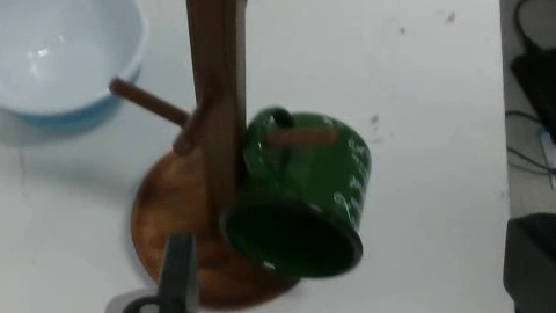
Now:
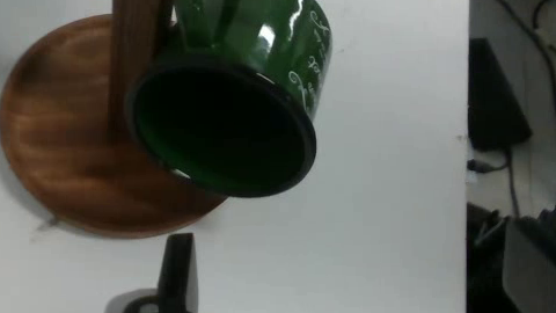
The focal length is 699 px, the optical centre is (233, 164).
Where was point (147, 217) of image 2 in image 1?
[248, 295]
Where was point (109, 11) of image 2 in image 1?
hidden
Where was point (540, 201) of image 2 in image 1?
out of view
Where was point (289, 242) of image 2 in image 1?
[361, 303]
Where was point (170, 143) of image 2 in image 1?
[257, 243]
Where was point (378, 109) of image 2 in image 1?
[427, 180]
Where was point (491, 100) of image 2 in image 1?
out of view
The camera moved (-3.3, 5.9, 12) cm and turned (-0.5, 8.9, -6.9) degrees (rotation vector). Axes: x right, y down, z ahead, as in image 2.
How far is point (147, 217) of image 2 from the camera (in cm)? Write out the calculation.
Match in image 1: (248, 295)
Lens distortion: small
Without the rotation = (248, 295) rotated by (0.5, -8.9, 6.9) degrees = (123, 284)
Shift in y = 284 - 217 = 67 px
Pixels from centre = 284 - 164 = 120 px
Depth = (focal length × move down - pixels from centre × move ahead) / shift = (699 × 5.9 - 120 × 12) / 67 = (4124.1 - 1440) / 67 = 2684.1 / 67 = 40.1 cm
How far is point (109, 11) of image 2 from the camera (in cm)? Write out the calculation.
Match in image 1: hidden, so can't triangulate
Estimated depth ≈ 47.4 cm
